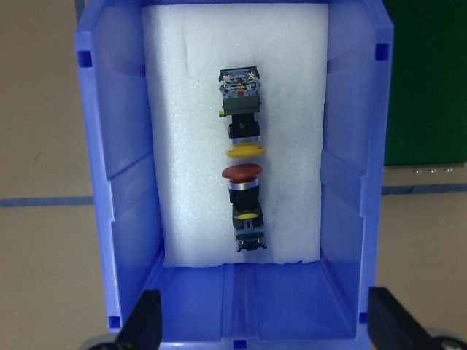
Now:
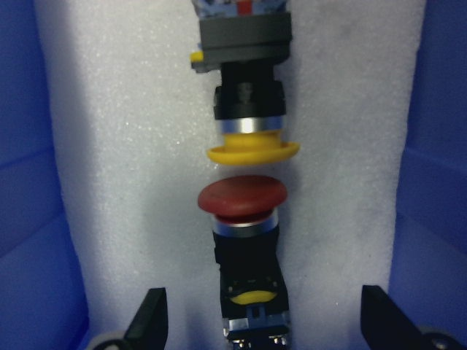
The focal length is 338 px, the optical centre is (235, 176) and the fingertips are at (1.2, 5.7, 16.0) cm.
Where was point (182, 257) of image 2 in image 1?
[214, 206]
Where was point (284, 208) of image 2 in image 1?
[264, 180]
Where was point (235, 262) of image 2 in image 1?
[239, 201]
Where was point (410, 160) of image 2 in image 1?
[324, 155]
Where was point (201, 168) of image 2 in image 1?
[223, 160]
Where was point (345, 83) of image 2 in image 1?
[290, 119]
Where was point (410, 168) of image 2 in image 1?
[324, 159]
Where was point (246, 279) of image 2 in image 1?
[244, 209]
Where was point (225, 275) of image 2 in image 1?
[234, 207]
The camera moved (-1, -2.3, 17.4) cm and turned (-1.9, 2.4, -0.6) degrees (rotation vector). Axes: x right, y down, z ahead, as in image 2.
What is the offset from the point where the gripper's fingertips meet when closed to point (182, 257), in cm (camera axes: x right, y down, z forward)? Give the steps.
Match in image 1: (214, 206)
Lens distortion: small
Without the rotation = (214, 206) rotated by (1.9, -2.4, 0.6) degrees = (200, 195)
Shift in y = 195 − 257 = -62 px
Pixels from centre = 195 − 176 = 19 px
Depth = (focal length × move down − pixels from centre × move ahead) ÷ shift = (338 × (-2.3) − 19 × 17.4) ÷ (-62) = (-777.4 − 330.6) ÷ (-62) = -1108 ÷ (-62) = 17.9 cm
Right of the camera = (x − centre x) × depth ÷ focal length = (182 − 235) × 17.9 ÷ 338 = -2.8 cm
Down from the camera = (y − centre y) × depth ÷ focal length = (257 − 176) × 17.9 ÷ 338 = 4.3 cm
Offset = (right, down, depth) − fingertips = (-2.8, 4.3, 17.9) − (1.2, 5.7, 16.0) = (-4.0, -1.4, 1.9) cm
Between the fingers? no
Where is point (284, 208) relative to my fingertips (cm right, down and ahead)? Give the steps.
Match in image 1: (264, 180)
Lens distortion: small
Without the rotation = (264, 180) rotated by (1.9, -2.4, 0.6) degrees = (250, 169)
Shift in y = 169 − 208 = -39 px
Pixels from centre = 169 − 176 = -7 px
Depth = (focal length × move down − pixels from centre × move ahead) ÷ shift = (338 × (-2.3) − (-7) × 17.4) ÷ (-39) = (-777.4 − (-121.8)) ÷ (-39) = -655.6 ÷ (-39) = 16.8 cm
Right of the camera = (x − centre x) × depth ÷ focal length = (284 − 235) × 16.8 ÷ 338 = 2.4 cm
Down from the camera = (y − centre y) × depth ÷ focal length = (208 − 176) × 16.8 ÷ 338 = 1.6 cm
Offset = (right, down, depth) − fingertips = (2.4, 1.6, 16.8) − (1.2, 5.7, 16.0) = (1.2, -4.1, 0.8) cm
Between the fingers? no
